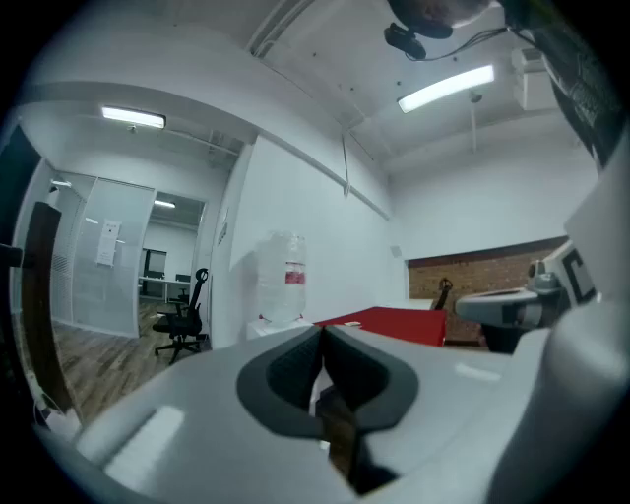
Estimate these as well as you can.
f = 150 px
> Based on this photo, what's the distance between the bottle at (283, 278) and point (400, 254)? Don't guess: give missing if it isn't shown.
2.26 m
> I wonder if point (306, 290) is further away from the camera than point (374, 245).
No
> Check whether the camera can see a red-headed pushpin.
No
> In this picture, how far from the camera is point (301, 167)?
1.19 m
